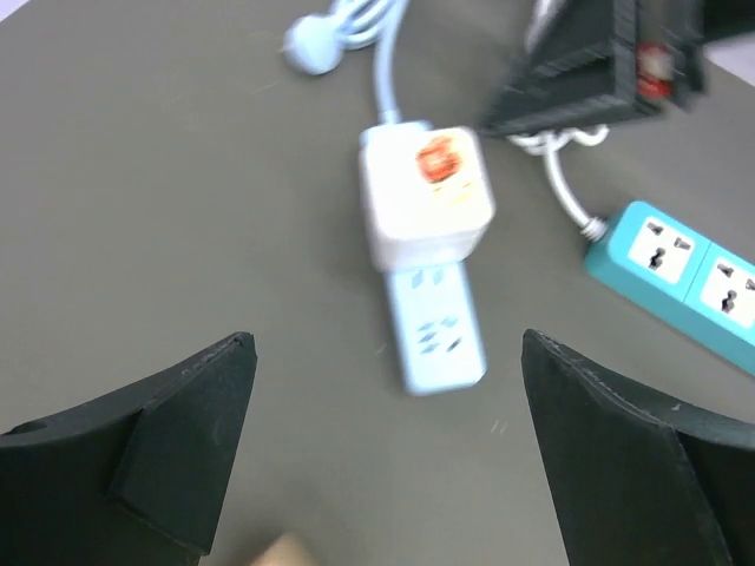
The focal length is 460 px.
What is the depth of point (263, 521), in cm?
26.0
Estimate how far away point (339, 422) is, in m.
0.277
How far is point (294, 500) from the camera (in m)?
0.264
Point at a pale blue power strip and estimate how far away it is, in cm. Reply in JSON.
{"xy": [656, 262], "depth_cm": 28.5}
